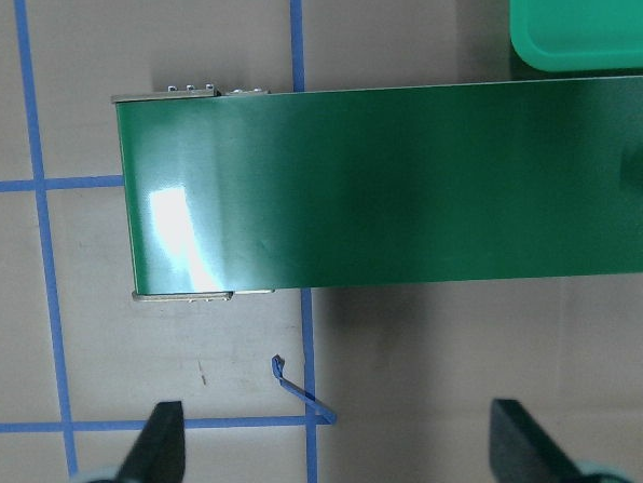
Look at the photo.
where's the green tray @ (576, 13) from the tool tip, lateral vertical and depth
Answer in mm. Right: 224 mm, up: 210 mm, forward: 288 mm.
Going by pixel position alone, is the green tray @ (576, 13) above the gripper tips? Yes.
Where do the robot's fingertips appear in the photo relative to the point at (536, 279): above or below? Below.
